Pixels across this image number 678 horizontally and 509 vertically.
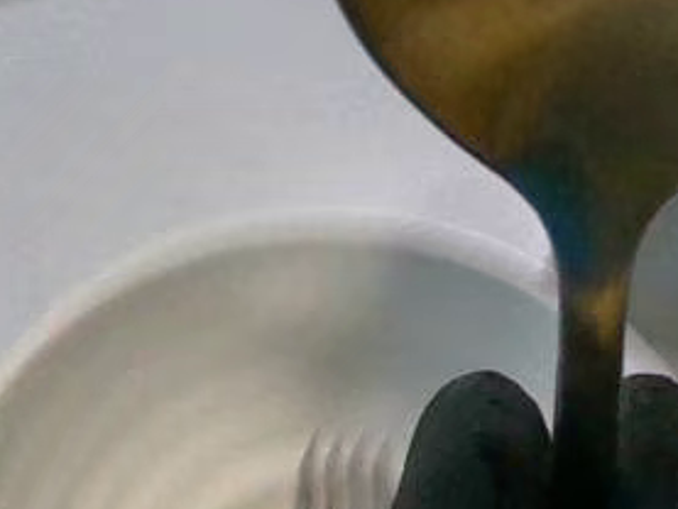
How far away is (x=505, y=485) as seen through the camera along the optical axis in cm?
7.4

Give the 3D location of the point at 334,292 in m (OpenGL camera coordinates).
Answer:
(-0.001, -0.009, -0.231)

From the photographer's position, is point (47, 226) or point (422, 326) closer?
point (422, 326)

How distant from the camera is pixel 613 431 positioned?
0.082 meters

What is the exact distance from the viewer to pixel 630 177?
0.289 feet

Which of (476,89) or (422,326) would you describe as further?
(422,326)

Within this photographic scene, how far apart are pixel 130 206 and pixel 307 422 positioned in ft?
0.329

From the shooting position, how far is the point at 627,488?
0.248ft

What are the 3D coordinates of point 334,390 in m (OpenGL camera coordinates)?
(-0.001, -0.033, -0.241)

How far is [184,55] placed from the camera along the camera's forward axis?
0.349 m

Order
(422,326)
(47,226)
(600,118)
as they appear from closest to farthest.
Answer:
(600,118)
(422,326)
(47,226)

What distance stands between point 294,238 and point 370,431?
5.3 centimetres

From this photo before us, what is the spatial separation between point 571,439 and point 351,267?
14.7 centimetres

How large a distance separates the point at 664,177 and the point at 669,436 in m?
0.024

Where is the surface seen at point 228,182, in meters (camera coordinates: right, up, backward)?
(-0.033, 0.022, -0.316)

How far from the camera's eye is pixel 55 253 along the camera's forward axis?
29.2 cm

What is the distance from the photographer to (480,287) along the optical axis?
0.741ft

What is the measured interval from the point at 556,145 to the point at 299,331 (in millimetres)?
151

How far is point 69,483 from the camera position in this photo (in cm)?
20.7

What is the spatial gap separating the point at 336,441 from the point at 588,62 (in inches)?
6.57

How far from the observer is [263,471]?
23.6 centimetres

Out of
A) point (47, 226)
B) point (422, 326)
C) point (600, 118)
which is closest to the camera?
point (600, 118)
